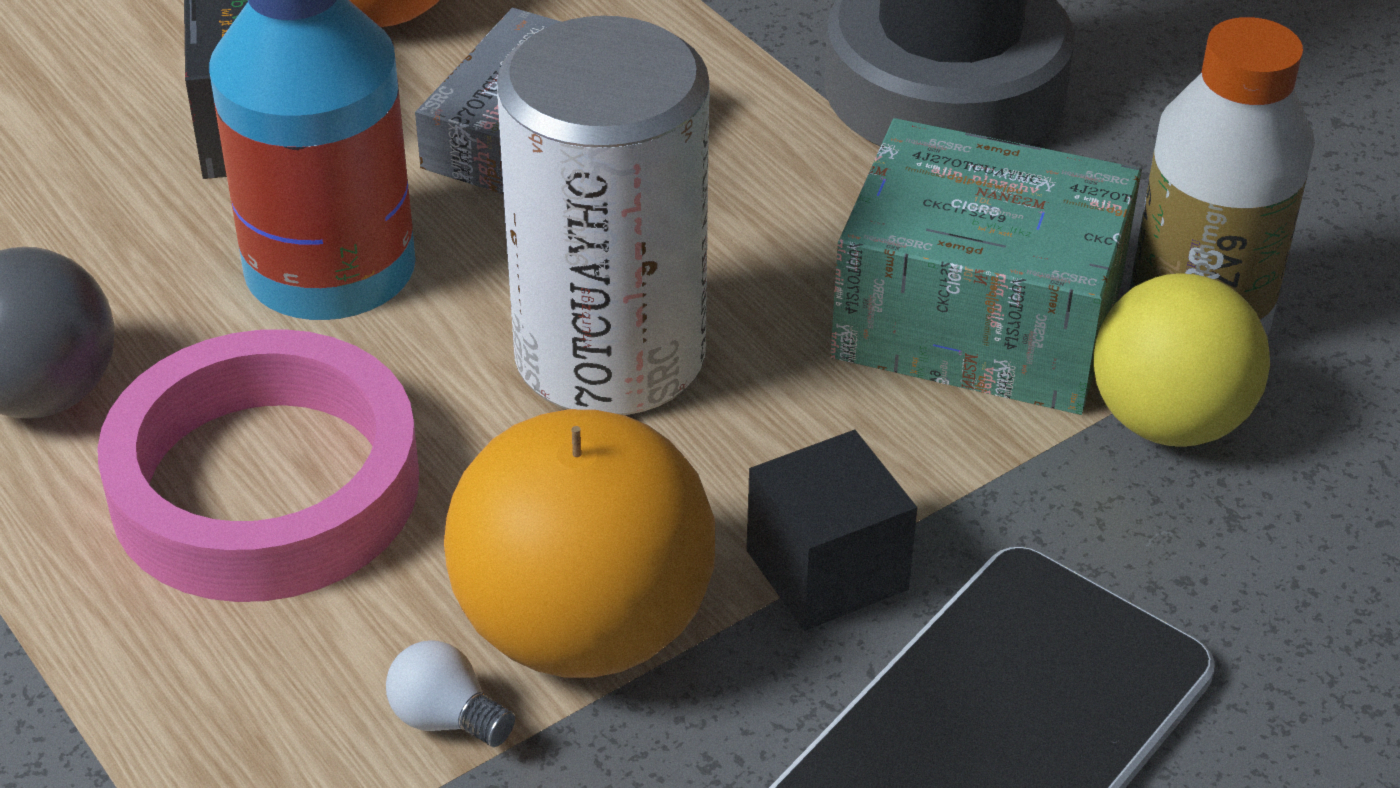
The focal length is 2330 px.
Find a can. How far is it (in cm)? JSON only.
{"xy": [606, 211], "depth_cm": 71.8}
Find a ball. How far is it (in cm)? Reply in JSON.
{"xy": [49, 332], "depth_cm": 74.6}
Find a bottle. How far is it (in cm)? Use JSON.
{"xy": [1230, 167], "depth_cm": 75.1}
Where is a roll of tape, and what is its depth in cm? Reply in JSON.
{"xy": [272, 543], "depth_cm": 70.9}
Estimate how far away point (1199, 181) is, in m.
0.758
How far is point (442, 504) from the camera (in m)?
0.755
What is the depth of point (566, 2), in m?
0.961
